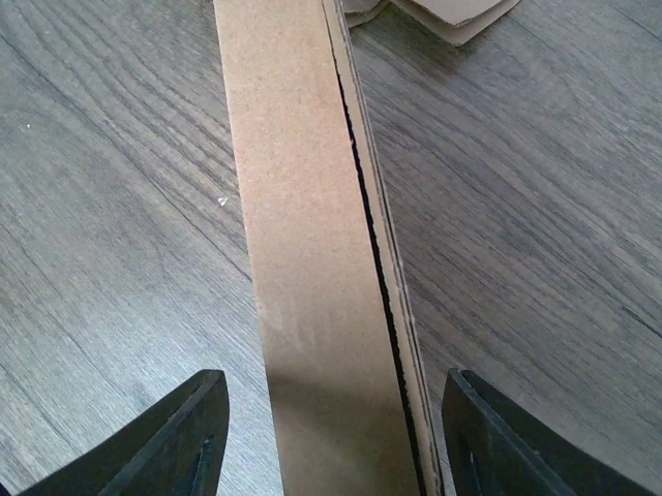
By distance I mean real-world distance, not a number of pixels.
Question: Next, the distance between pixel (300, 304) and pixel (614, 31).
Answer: Somewhere around 267 millimetres.

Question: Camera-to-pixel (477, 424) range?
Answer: Close to 67 millimetres.

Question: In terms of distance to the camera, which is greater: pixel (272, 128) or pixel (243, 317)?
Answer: pixel (243, 317)

